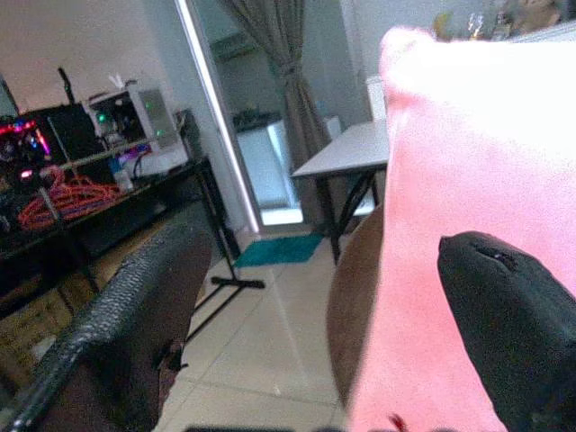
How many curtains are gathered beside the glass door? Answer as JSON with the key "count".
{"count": 1}
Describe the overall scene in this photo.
This is an indoor room with a shiny tiled floor, seen from between two black gripper fingers. A dark rack on the left holds computer equipment with colored lights and a bundle of reddish cable, while a large pink item fills much of the right side. In the background there is a glass door with a curtain, a table with a pale top and a teal mat on the floor.
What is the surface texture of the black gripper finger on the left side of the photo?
It has a bumpy, pebbled texture.
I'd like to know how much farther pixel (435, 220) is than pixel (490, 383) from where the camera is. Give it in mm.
Approximately 135 millimetres
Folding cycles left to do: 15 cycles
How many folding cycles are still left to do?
15 cycles
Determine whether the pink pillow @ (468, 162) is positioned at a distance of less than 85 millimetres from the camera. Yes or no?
No
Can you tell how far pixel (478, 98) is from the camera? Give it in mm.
Approximately 216 millimetres
